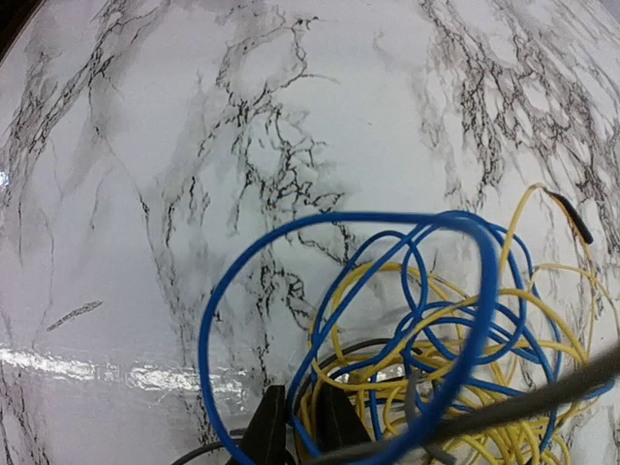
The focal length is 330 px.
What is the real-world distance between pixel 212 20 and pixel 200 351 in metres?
0.174

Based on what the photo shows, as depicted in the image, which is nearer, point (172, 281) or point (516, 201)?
point (172, 281)

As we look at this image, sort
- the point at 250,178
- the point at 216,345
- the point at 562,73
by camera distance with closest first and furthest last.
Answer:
the point at 216,345 → the point at 250,178 → the point at 562,73

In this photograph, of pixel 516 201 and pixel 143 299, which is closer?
pixel 143 299

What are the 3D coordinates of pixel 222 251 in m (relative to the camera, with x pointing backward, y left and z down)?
(-0.118, 0.029, 0.008)

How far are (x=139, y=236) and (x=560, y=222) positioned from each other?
193mm

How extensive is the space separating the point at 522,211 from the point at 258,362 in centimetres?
13.3

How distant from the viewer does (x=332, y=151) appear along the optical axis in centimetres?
13.5

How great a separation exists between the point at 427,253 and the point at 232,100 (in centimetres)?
10.6

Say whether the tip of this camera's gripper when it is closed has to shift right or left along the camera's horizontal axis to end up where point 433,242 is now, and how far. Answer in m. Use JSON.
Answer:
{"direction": "right", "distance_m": 0.051}

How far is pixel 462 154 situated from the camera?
0.141 m

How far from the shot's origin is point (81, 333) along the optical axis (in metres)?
0.102

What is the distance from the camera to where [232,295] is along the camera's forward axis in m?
0.112

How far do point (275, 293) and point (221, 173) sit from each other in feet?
0.169

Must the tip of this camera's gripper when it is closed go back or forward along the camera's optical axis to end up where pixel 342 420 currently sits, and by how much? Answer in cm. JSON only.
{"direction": "back", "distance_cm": 2.1}

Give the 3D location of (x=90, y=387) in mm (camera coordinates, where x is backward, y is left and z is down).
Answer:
(-96, 77, 57)

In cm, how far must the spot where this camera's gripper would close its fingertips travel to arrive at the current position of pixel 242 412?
2.3

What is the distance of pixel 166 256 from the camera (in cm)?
11.5

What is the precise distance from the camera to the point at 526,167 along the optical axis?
0.470 ft

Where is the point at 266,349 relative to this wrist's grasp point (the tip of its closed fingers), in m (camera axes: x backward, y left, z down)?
(-0.013, 0.013, -0.012)

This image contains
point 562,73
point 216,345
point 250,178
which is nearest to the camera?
point 216,345

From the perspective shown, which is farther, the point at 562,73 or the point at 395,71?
the point at 562,73

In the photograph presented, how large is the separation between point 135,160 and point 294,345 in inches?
3.88

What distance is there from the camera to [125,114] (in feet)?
0.447

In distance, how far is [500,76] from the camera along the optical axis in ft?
0.547

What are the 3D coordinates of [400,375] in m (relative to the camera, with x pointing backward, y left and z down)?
(-0.098, -0.032, 0.047)

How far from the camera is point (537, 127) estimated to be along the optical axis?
0.508 feet
